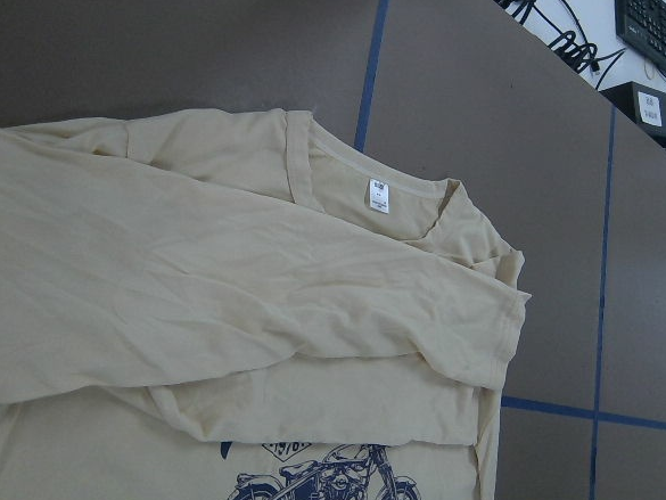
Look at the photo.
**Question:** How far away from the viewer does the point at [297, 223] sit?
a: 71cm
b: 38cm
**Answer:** b

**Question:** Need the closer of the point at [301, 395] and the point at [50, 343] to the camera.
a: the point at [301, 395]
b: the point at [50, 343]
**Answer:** b

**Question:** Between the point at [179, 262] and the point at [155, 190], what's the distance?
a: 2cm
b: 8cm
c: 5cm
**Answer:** c

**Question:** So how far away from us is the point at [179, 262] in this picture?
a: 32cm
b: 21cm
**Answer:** a

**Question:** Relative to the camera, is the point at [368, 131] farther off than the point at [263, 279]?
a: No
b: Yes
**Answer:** b

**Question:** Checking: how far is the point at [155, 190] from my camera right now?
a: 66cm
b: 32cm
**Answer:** b

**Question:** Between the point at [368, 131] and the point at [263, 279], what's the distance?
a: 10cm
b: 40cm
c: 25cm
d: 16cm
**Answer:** d

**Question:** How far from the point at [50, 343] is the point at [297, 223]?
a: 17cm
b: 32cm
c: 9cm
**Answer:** a

